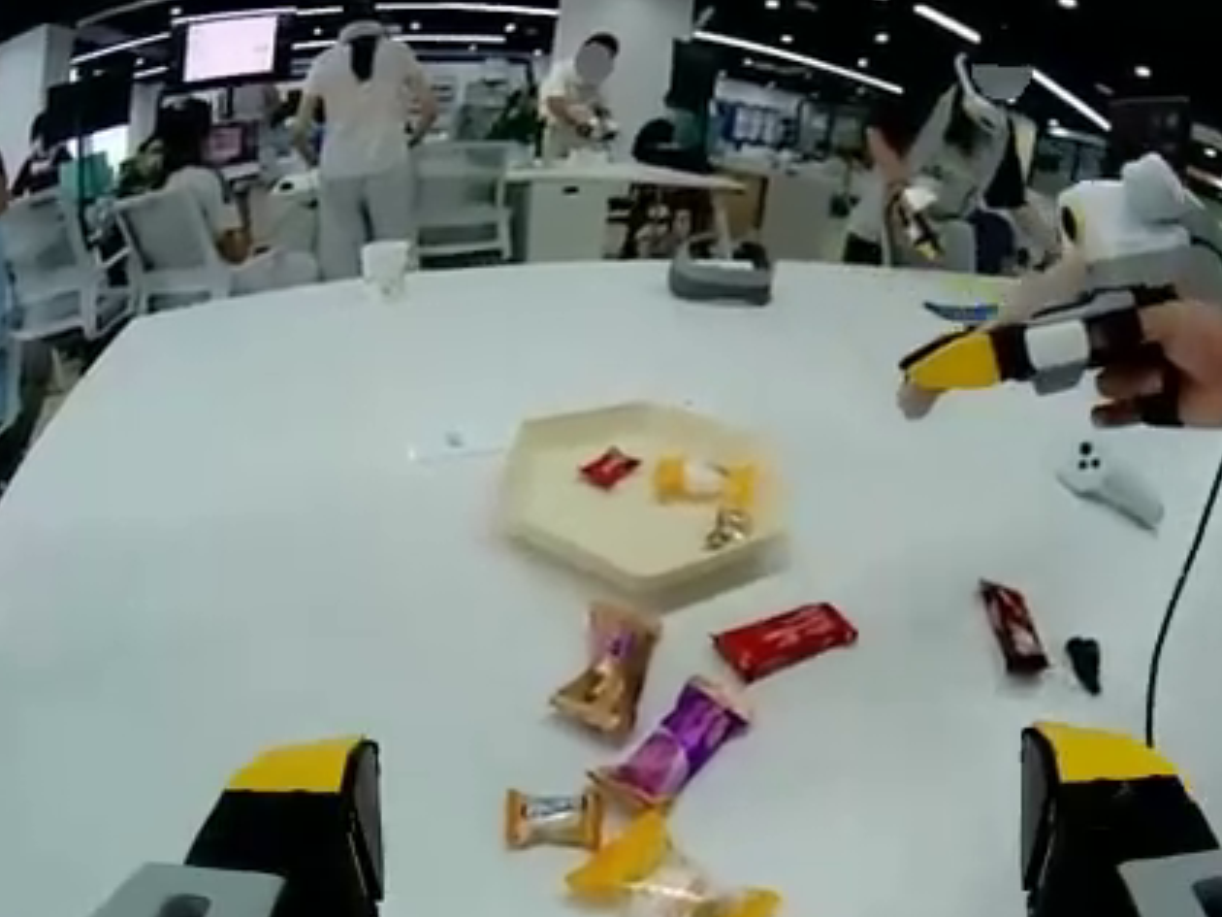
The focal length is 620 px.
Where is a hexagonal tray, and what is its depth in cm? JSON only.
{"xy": [618, 537], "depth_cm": 41.0}
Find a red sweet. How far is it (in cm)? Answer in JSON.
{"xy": [609, 467], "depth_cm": 46.2}
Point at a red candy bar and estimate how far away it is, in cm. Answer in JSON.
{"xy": [792, 638], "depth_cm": 33.6}
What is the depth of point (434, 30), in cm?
469.2
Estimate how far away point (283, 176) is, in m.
2.054
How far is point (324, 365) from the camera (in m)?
0.600
